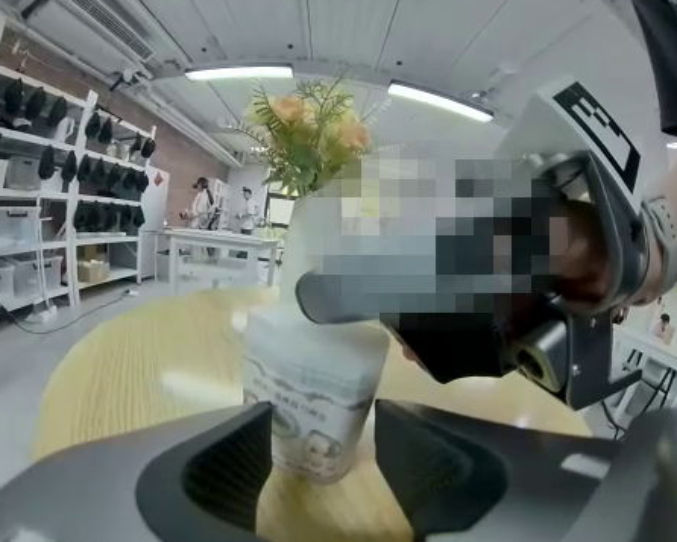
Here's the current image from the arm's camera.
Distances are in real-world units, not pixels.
The Euclidean distance from the point at column 122, row 223 to the point at column 161, row 252 measures 0.82 meters.
As for the point at column 126, row 233 and the point at column 111, row 302, the farther away is the point at column 126, row 233.
The straight-line distance between the point at column 137, row 240 and the point at column 198, row 242 is 1.97 meters.
